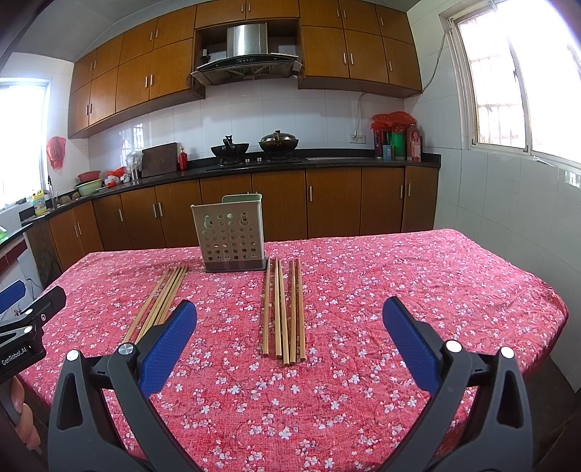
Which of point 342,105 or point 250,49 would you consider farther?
point 342,105

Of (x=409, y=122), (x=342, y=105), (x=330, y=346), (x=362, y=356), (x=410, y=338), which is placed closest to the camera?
(x=410, y=338)

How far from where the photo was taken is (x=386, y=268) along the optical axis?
436 millimetres

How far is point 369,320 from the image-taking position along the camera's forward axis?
29.4cm

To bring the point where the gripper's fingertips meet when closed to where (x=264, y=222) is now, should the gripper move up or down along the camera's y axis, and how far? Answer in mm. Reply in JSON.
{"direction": "up", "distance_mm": 137}

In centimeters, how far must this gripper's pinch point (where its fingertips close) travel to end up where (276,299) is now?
23.3

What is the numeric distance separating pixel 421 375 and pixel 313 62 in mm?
2006

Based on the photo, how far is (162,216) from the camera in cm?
156.8

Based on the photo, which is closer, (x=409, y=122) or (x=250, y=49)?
(x=250, y=49)

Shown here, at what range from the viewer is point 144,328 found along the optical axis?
276 mm

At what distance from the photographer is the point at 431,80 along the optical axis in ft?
4.403

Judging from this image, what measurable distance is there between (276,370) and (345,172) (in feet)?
5.052

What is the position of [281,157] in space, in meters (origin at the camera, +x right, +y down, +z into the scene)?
(-0.072, -0.646, 1.761)

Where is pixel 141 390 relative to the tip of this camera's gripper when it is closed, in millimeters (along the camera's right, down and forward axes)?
(-47, 11, -85)

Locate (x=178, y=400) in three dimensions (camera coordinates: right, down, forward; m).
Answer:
(-0.124, 0.182, 0.175)

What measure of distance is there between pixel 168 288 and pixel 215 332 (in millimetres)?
171

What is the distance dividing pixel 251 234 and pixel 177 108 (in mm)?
2145

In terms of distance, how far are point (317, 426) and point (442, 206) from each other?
2.009 meters

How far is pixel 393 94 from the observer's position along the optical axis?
1792 mm

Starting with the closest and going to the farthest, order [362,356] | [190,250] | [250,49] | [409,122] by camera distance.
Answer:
[362,356] → [190,250] → [250,49] → [409,122]

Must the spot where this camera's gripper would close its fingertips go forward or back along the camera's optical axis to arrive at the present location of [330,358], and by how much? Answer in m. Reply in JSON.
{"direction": "forward", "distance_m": 0.112}

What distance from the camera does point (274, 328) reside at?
0.970 feet

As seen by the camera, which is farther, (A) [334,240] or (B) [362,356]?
(A) [334,240]

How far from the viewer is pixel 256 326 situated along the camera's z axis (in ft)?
0.985

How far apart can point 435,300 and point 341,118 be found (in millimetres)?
2088

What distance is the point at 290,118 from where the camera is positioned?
1928 mm

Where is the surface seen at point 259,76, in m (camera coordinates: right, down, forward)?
(-0.279, -1.470, 1.680)
